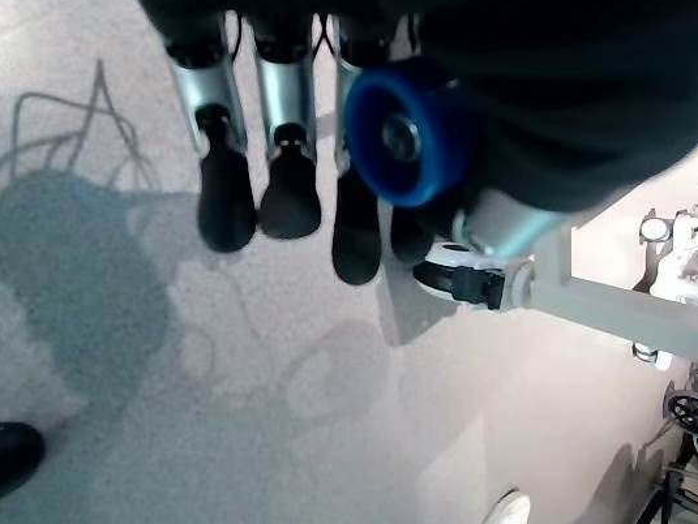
Query: How far away does pixel x=337, y=287 sit from the point where this was shot? [inches]
Result: about 20.9 inches
Query: Guess how far pixel x=253, y=290 is from the lens. [inches]
Result: about 18.3 inches
Query: Could you estimate how far pixel x=46, y=54 is from the camera? [inches]
Result: about 12.9 inches
Query: Work out how far pixel x=212, y=498 is from the camera's viewpoint. [inches]
Result: about 19.0 inches
Query: I want to know how far pixel x=253, y=290 is from pixel x=212, y=498. [inches]
Result: about 10.4 inches
